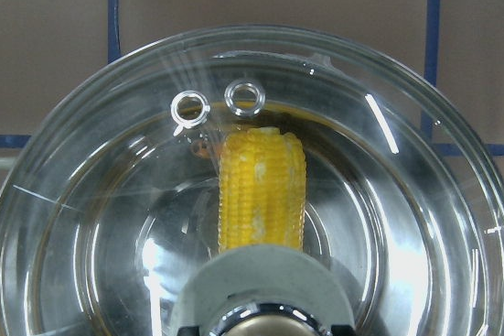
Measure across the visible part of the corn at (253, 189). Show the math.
Real size ≈ 4.9 cm
Edge pixels: (219, 189), (305, 189)
Size in the image = 305 − 219 = 86 px
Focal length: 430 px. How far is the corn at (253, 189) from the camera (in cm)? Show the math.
Distance from the camera = focal length × real size / size in the image = 430 × 4.9 / 86 = 24.5 cm
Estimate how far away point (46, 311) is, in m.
0.221
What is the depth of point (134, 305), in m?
0.285
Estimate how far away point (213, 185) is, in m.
0.286
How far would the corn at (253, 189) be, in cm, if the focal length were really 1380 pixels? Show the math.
Distance from the camera = focal length × real size / size in the image = 1380 × 4.9 / 86 = 78.6 cm
